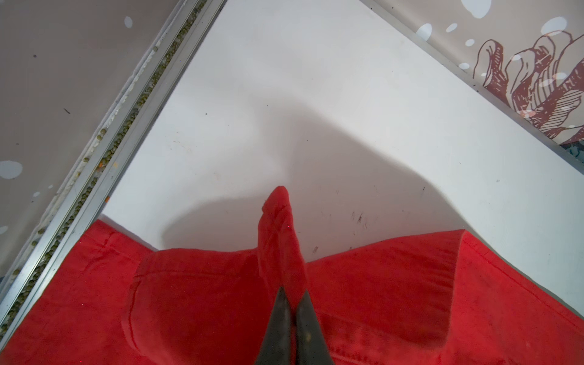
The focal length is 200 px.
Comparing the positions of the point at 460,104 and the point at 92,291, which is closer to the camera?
the point at 92,291

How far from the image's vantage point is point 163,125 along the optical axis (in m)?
0.201

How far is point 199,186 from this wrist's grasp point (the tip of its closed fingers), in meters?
0.150

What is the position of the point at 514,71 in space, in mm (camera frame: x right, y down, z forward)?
(292, -130, 267)

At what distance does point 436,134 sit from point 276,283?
26.7 cm

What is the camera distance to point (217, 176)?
0.686 ft

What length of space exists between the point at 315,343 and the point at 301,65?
0.234m

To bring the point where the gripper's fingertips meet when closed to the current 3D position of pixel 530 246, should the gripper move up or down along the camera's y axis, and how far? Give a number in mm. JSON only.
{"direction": "down", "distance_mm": 37}

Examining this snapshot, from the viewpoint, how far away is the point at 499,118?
277 mm

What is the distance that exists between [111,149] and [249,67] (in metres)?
0.185

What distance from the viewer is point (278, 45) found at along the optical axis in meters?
0.225

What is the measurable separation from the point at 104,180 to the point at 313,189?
0.237 metres

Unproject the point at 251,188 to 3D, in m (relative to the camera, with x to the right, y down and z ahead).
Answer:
(-0.041, 0.010, 0.215)

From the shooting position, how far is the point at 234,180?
21.2cm

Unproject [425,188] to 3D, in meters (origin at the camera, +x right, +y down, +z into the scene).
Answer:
(0.166, 0.012, 0.253)

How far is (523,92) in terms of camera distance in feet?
0.932

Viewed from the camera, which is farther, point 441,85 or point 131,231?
point 441,85

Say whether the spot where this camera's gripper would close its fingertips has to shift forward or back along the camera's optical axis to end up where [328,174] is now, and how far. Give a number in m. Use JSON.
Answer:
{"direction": "forward", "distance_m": 0.137}

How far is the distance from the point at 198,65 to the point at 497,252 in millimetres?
421

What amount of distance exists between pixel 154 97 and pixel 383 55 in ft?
0.908

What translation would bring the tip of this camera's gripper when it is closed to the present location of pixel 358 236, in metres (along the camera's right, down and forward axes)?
(0.078, 0.012, 0.141)

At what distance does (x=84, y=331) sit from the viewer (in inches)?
6.93

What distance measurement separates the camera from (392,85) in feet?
0.817

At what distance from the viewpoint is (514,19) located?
0.739 ft

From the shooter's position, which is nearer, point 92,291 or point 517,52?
point 92,291
